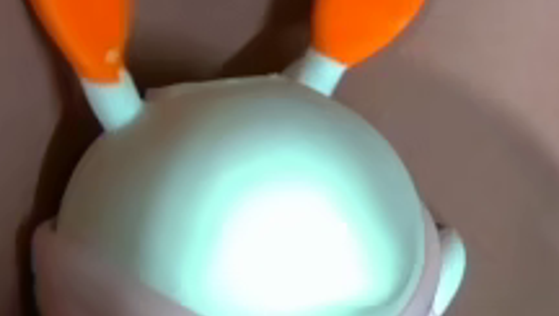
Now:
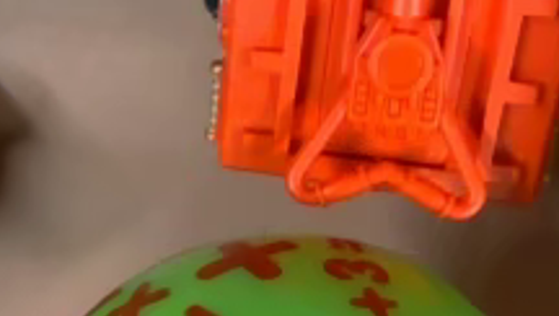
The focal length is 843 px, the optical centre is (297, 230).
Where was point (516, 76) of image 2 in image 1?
out of view
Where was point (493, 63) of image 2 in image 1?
out of view
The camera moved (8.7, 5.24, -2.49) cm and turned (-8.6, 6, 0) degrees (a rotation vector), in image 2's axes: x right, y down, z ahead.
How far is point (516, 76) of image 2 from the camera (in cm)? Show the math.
Same point in image 1: out of view, so can't triangulate
Estimated depth: about 10.4 cm
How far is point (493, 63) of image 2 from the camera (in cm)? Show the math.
Same point in image 1: out of view, so can't triangulate
Estimated depth: about 10.1 cm
